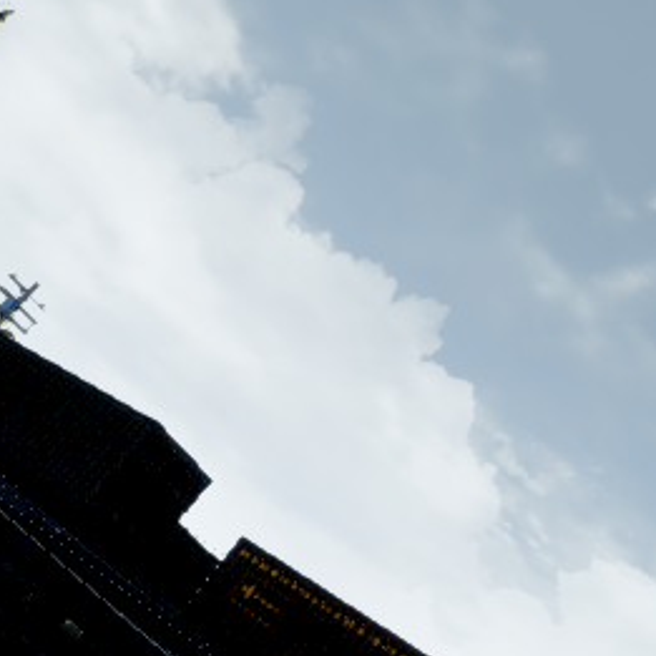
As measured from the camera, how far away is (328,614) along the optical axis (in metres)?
22.3

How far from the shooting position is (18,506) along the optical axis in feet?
22.4

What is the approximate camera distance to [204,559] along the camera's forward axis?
3834 cm

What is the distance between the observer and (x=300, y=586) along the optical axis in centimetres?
2332
